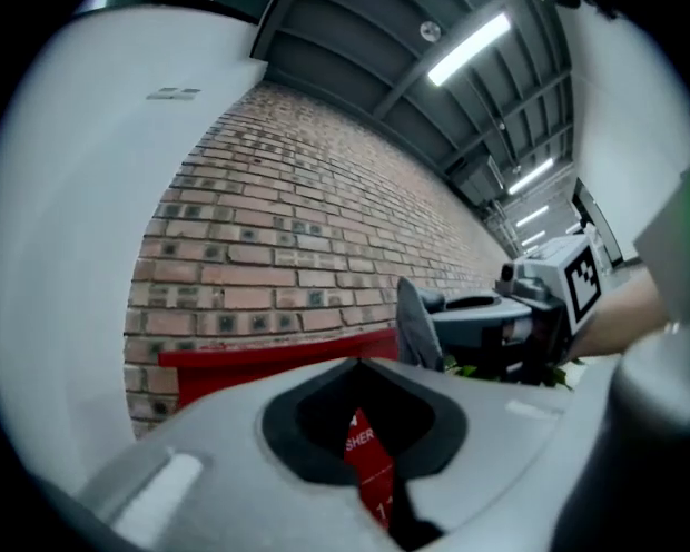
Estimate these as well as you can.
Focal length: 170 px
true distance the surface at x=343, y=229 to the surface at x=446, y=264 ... 792 millimetres.
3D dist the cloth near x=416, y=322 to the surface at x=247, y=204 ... 548 millimetres.
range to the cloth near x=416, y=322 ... 114 millimetres.
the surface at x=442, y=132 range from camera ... 1666 millimetres.
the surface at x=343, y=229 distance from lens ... 621 millimetres.
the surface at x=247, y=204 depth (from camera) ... 453 millimetres.
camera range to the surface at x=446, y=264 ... 1012 millimetres.
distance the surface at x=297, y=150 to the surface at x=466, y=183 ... 2846 millimetres.
